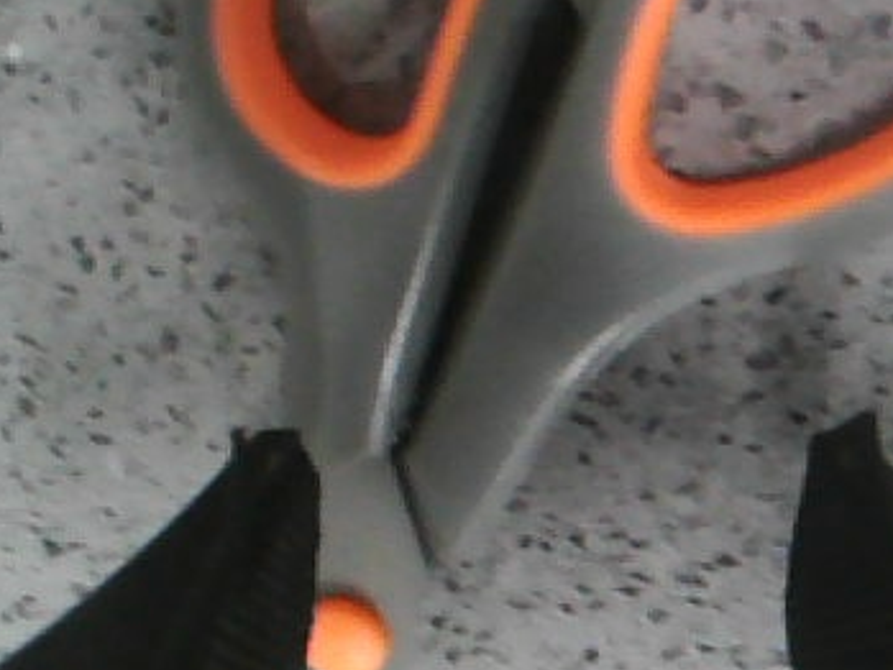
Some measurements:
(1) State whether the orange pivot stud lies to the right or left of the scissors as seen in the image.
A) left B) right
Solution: A
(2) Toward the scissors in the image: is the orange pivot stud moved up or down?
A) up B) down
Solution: A
